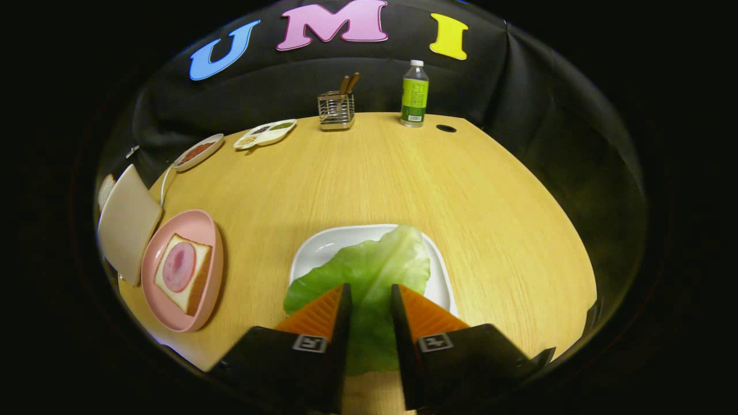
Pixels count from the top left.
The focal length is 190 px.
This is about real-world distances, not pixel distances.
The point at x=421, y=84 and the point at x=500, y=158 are 10.3 inches apart.
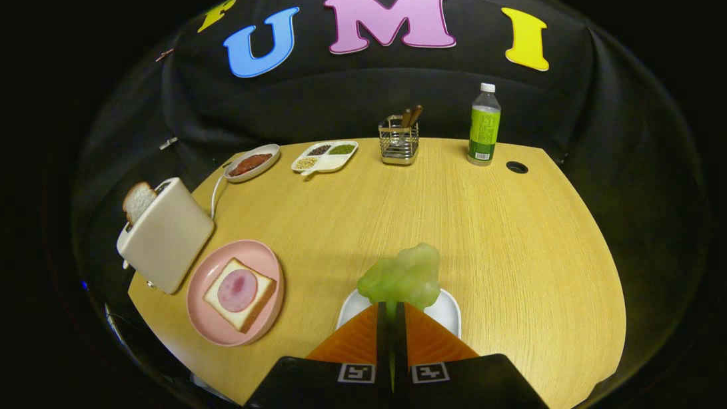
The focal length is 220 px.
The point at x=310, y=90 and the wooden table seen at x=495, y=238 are 27.0 inches apart.
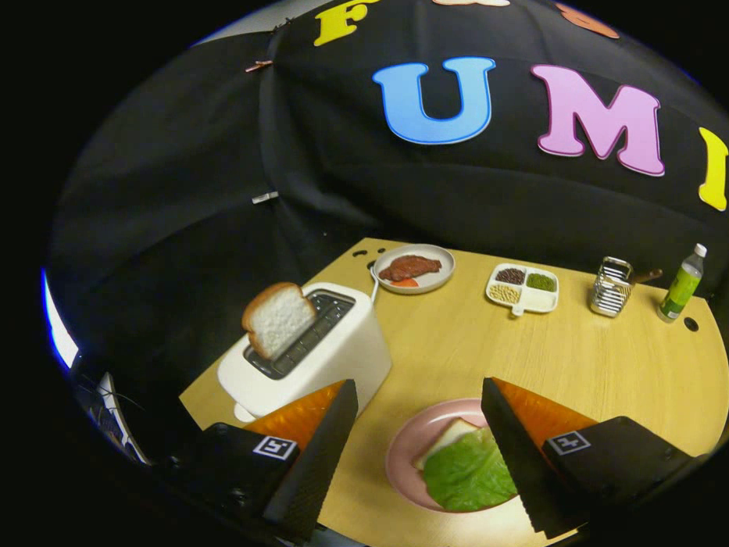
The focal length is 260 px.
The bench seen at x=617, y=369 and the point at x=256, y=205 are 43.1 inches apart.
